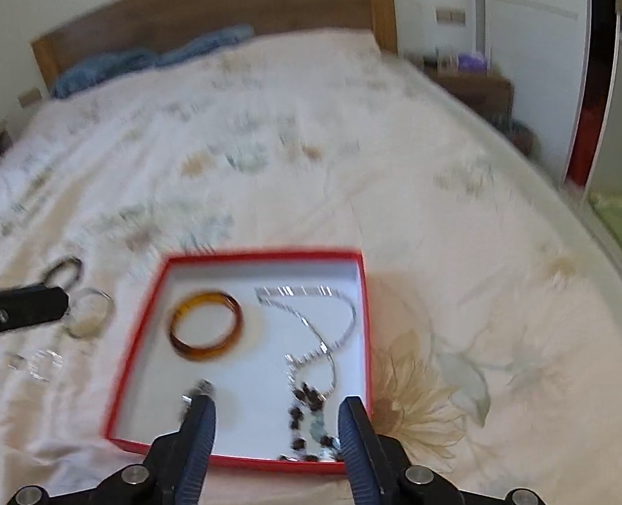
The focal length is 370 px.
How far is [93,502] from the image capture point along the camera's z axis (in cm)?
5.1

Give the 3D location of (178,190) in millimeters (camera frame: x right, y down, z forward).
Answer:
(-205, -102, 546)

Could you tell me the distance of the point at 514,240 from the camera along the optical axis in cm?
37.6

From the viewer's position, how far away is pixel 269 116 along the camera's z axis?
2.531 feet

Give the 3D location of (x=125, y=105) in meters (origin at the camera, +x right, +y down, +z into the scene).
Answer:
(-0.621, -0.541, 1.084)

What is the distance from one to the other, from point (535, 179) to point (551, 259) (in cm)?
34.5

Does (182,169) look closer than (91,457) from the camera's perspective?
No

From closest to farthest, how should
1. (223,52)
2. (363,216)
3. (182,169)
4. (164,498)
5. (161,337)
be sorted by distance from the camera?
(164,498), (161,337), (363,216), (182,169), (223,52)

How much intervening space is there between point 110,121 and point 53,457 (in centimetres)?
104.4

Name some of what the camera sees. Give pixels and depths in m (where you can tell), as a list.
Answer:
- dark bangle (67, 264)
- clear bangle (90, 330)
- amber bangle (176, 344)
- silver chain necklace (304, 292)
- shallow red-rimmed box (262, 253): 0.364 m

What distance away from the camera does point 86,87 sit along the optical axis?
124.4 cm

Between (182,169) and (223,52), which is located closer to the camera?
(182,169)

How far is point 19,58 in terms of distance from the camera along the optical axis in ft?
4.560

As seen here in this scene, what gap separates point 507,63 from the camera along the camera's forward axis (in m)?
1.432

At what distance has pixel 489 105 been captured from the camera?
1.488m

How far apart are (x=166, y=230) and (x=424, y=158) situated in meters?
0.393

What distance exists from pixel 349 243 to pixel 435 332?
14.4cm

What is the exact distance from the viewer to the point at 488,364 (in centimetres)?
27.0
